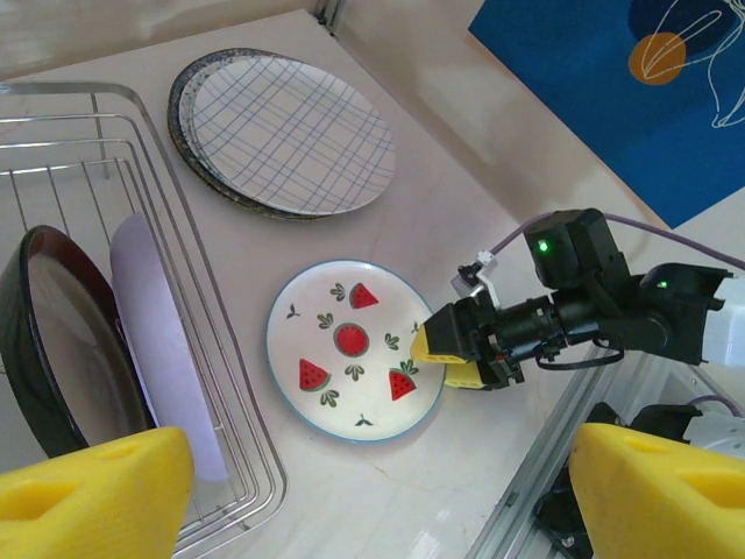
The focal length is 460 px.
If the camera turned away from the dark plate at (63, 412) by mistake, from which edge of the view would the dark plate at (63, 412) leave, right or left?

left

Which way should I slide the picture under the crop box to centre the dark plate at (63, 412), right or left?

right

